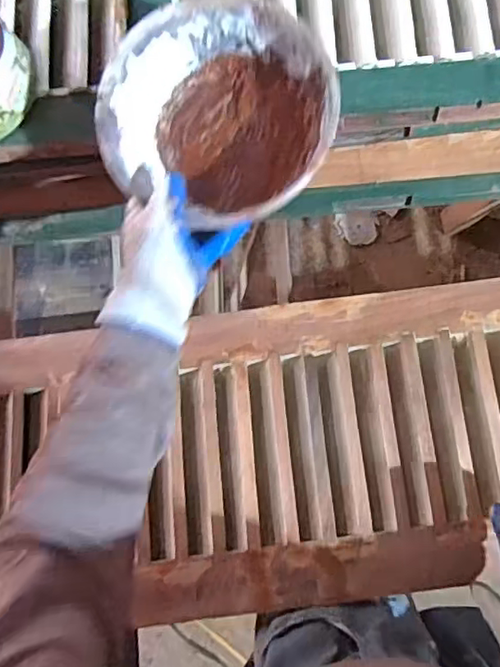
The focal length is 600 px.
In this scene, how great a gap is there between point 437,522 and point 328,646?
0.554 feet

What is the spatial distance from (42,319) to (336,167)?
16.64 inches

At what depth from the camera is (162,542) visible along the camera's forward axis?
67.8cm

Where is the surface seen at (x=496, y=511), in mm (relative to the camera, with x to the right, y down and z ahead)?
(243, 173, 567)

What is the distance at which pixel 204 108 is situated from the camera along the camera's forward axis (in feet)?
1.95

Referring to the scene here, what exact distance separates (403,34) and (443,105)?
0.09m

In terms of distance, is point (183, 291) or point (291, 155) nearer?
point (183, 291)

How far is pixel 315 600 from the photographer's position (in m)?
0.64

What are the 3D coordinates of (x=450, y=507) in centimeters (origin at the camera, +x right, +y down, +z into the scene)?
(22.2, 18.9, 64.3)

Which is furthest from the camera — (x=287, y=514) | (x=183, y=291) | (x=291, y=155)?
(x=287, y=514)

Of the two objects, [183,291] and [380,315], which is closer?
[183,291]

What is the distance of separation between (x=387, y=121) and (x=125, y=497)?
0.47 meters

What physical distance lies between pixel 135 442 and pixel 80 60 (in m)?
0.45

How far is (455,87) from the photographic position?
60.9 cm

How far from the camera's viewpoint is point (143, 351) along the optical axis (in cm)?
44.4

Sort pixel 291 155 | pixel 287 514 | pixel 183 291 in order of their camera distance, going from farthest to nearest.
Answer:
1. pixel 287 514
2. pixel 291 155
3. pixel 183 291

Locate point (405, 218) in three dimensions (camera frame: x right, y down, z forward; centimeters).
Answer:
(39.4, -29.0, 143.7)

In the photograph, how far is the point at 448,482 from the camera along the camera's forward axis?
0.65m

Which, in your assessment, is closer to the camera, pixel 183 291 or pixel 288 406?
pixel 183 291

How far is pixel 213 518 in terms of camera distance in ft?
2.24

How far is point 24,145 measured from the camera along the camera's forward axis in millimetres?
674

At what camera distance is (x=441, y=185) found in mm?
710

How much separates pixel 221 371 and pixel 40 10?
461 mm
